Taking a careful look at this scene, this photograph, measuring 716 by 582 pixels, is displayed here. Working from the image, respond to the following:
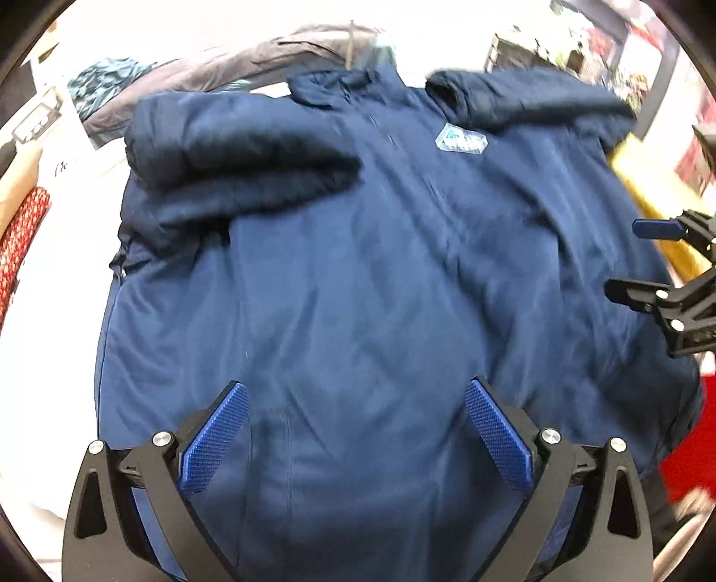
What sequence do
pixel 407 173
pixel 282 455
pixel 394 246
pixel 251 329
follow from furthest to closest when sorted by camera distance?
1. pixel 407 173
2. pixel 394 246
3. pixel 251 329
4. pixel 282 455

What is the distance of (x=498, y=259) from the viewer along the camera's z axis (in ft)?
0.583

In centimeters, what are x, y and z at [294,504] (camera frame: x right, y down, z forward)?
(-3.3, 10.6, 11.1)

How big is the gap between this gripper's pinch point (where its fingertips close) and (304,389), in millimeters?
35

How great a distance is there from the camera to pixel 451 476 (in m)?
0.117

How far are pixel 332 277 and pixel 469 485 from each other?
15.0 centimetres

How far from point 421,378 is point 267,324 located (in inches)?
3.71

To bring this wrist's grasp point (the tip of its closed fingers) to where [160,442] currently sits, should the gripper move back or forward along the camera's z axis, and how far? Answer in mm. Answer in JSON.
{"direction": "back", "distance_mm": 70}

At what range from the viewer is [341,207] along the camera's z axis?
20.7 cm

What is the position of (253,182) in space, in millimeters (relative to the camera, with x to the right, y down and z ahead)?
(-79, -88, 181)

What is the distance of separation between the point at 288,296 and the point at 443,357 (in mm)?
100

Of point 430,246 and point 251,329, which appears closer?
point 251,329

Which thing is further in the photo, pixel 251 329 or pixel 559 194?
pixel 559 194

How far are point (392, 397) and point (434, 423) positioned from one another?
1.08 inches

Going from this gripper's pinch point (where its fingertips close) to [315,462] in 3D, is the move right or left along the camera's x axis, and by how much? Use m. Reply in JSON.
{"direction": "left", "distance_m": 0.022}

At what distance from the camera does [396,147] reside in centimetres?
25.9

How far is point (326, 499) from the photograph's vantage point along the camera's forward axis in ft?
0.371

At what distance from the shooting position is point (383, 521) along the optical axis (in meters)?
0.106

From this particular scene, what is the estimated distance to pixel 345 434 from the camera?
0.430ft

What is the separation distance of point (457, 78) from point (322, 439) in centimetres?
44.1

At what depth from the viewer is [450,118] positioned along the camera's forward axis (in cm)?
29.3

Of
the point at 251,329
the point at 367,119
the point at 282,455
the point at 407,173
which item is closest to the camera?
the point at 282,455

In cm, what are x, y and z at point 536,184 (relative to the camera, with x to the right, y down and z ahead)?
(17.1, -11.0, 20.5)

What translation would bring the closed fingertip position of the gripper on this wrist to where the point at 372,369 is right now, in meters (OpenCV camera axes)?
(0.008, 0.004, 0.018)

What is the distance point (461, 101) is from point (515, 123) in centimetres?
7.6

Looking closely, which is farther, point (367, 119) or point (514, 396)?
point (367, 119)

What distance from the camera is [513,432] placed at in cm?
7.2
